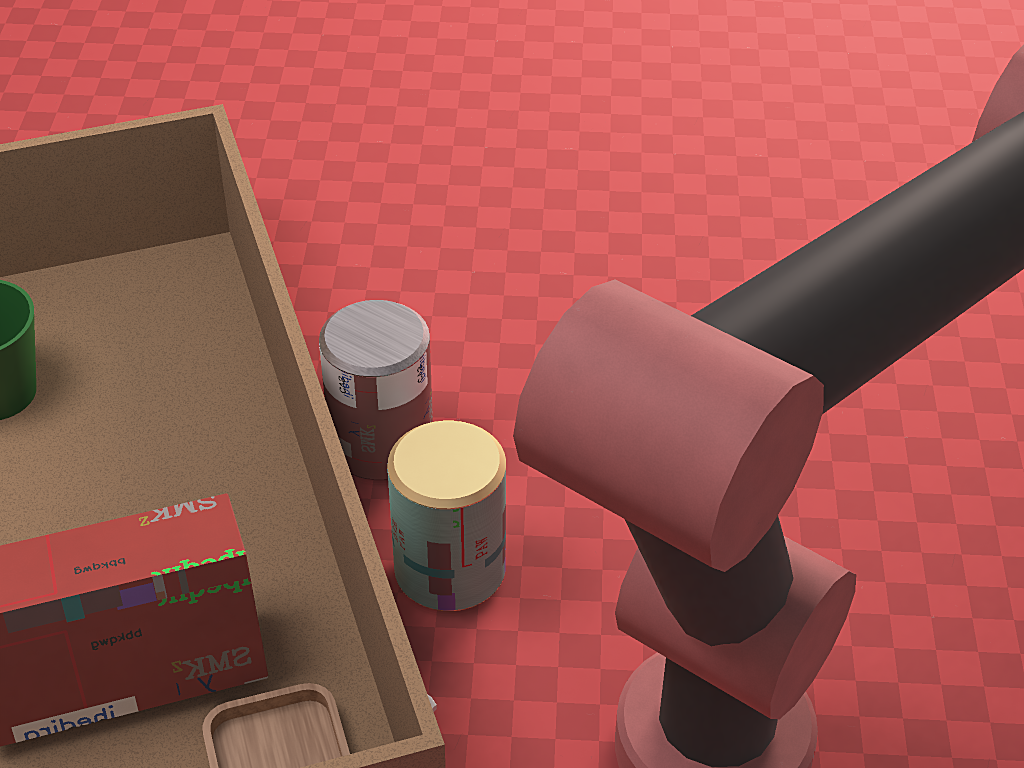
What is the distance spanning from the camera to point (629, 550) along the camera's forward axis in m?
1.168

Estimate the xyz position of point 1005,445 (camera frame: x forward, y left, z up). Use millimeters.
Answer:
(1239, -353, -44)

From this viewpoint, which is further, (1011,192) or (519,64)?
(519,64)

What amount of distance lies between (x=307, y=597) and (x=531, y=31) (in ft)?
2.233

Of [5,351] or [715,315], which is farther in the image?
[5,351]

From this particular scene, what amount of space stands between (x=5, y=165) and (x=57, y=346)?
0.457ft

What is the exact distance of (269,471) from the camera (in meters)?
1.213

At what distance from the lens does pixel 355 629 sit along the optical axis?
1.116 m

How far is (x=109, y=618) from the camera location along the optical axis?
101.3 centimetres

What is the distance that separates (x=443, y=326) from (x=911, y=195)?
1.787ft

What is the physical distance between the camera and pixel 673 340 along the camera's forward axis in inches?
28.11

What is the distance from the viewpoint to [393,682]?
3.272ft

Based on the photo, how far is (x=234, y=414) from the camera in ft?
4.106

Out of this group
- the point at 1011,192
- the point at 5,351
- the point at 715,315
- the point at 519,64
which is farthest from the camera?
the point at 519,64

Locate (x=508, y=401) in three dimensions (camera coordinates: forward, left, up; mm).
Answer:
(1267, 3, -13)

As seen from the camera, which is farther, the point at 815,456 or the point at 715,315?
the point at 815,456

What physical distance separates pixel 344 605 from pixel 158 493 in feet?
0.545

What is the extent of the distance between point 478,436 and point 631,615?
0.195 m

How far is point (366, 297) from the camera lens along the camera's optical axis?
1.346 meters

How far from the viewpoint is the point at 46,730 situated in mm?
1043

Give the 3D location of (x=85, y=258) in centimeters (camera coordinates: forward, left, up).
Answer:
(136.9, 33.7, 9.9)

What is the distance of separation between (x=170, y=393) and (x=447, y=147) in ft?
1.172

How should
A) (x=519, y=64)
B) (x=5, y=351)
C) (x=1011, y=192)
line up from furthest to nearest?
(x=519, y=64) → (x=5, y=351) → (x=1011, y=192)
